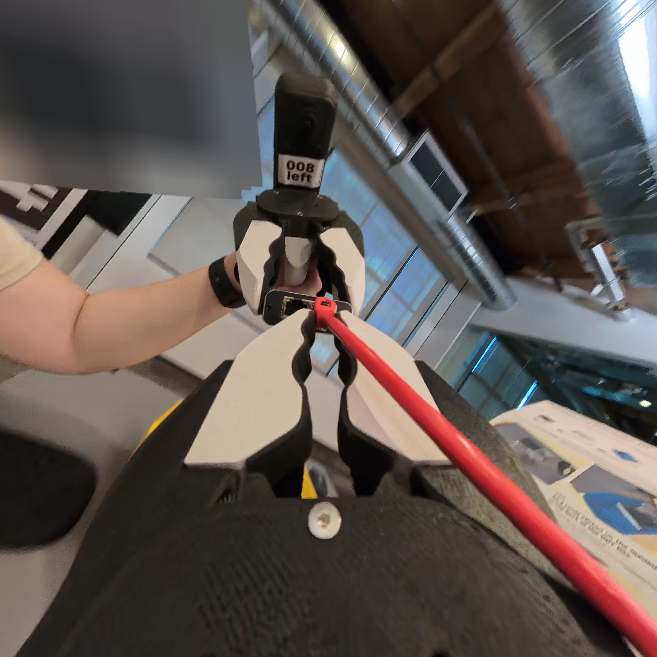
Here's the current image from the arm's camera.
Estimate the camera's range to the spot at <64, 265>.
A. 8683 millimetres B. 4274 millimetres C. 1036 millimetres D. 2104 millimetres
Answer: D. 2104 millimetres
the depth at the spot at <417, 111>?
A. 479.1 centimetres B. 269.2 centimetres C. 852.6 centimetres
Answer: B. 269.2 centimetres
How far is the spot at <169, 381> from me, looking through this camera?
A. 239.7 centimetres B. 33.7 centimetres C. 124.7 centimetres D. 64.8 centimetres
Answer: A. 239.7 centimetres
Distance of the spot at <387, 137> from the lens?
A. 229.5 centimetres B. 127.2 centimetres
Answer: A. 229.5 centimetres
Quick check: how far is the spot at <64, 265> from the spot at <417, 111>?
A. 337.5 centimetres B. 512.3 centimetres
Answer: A. 337.5 centimetres
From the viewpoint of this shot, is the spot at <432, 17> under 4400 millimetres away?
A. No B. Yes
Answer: B. Yes
